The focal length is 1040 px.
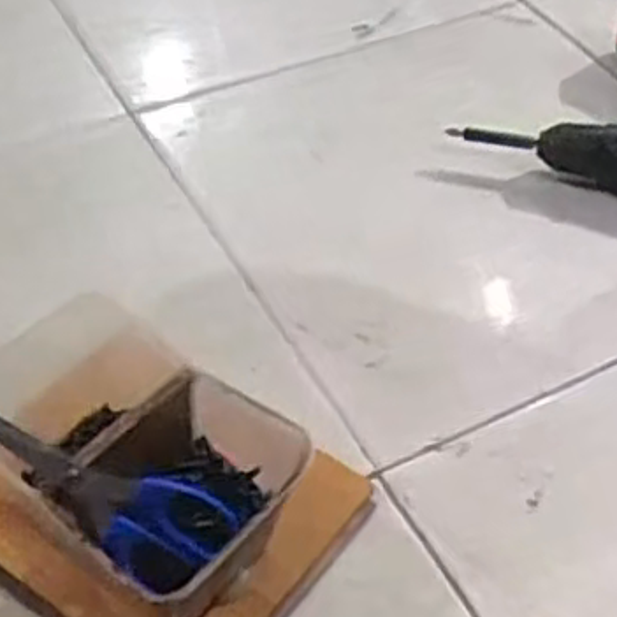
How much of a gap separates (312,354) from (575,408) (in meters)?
0.170

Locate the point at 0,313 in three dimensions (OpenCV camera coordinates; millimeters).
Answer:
(-197, 3, 680)

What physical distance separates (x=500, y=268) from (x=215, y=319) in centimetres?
20.3

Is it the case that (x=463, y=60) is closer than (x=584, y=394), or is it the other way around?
(x=584, y=394)

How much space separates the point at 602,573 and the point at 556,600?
0.106ft

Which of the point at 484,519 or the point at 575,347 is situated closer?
the point at 484,519

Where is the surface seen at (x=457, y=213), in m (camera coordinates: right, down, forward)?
(0.112, -0.071, 0.776)

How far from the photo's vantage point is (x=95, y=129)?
80.6 cm

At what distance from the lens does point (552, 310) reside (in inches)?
27.69

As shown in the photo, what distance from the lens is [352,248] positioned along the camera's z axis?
74.7cm

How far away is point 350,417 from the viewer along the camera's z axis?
642mm

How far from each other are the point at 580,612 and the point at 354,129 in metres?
0.446

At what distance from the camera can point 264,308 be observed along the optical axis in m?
0.698

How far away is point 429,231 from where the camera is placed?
75.8 cm

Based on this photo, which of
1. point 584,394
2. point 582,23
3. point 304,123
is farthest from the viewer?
point 582,23

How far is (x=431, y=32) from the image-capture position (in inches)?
37.47

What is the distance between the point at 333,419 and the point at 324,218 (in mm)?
183

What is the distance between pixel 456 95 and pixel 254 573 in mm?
492

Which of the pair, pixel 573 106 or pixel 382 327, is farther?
pixel 573 106

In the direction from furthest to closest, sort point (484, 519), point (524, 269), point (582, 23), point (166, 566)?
point (582, 23)
point (524, 269)
point (484, 519)
point (166, 566)

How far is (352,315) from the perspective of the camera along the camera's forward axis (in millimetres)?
697

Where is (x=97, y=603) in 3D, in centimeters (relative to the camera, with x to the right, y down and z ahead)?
(-10.9, 15.3, 55.2)

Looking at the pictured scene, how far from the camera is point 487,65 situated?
0.913m
